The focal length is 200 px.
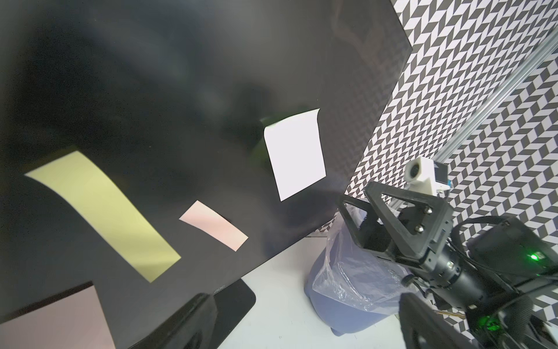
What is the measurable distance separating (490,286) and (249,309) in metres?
0.408

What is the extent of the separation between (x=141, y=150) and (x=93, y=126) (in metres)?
0.023

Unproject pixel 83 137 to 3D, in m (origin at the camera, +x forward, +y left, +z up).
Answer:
(0.093, 0.099, 0.021)

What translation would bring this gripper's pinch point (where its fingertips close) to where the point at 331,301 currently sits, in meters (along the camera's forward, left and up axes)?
(0.336, -0.090, -0.194)

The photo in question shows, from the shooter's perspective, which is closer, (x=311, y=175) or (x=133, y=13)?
(x=133, y=13)

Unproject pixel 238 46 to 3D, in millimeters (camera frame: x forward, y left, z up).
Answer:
(123, 33, 80)

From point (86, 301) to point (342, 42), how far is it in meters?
0.286

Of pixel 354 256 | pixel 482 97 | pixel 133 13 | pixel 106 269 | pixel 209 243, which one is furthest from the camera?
pixel 482 97

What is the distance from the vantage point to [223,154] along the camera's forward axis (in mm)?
158

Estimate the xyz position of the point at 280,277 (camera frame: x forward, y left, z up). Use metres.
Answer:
(0.534, 0.028, -0.241)

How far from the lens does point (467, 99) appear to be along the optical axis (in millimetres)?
605

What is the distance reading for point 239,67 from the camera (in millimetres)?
130

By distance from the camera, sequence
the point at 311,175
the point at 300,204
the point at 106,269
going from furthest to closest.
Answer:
1. the point at 300,204
2. the point at 311,175
3. the point at 106,269

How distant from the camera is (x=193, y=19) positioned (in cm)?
9.9

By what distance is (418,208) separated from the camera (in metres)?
0.207

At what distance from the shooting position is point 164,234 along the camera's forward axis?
0.155m

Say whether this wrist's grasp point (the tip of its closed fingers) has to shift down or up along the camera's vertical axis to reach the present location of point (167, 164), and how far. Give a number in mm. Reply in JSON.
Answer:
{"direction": "up", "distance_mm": 62}

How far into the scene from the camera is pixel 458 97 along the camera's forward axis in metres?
0.581

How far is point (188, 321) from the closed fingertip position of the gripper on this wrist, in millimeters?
45

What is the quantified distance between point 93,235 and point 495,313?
1.212 ft

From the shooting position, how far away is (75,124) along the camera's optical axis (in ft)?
0.293

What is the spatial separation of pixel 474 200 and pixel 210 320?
88.9 centimetres

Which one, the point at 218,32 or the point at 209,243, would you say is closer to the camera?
the point at 218,32

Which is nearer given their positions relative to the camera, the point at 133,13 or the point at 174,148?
the point at 133,13

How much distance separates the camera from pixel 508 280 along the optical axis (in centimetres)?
21.3

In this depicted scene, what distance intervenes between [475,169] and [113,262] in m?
0.948

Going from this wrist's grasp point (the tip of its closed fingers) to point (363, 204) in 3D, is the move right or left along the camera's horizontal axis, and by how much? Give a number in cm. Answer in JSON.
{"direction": "right", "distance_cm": 10.0}
